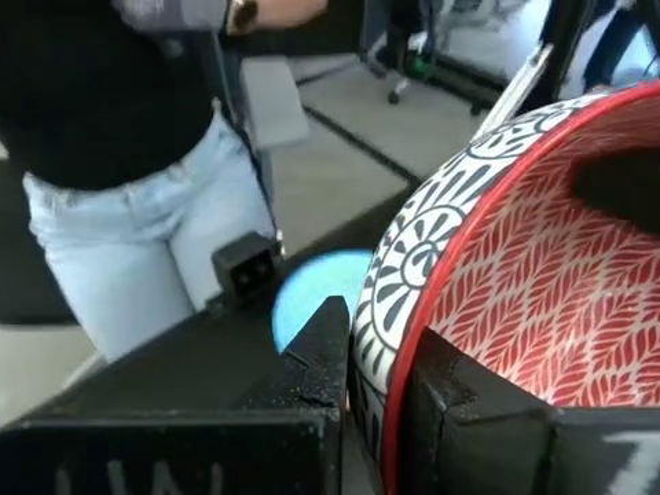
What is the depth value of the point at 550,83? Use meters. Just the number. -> 0.479
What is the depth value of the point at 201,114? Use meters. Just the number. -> 0.682
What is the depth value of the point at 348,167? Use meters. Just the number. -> 1.848
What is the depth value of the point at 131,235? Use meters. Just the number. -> 0.684
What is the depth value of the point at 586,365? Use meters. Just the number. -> 0.141
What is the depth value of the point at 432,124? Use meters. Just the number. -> 2.094
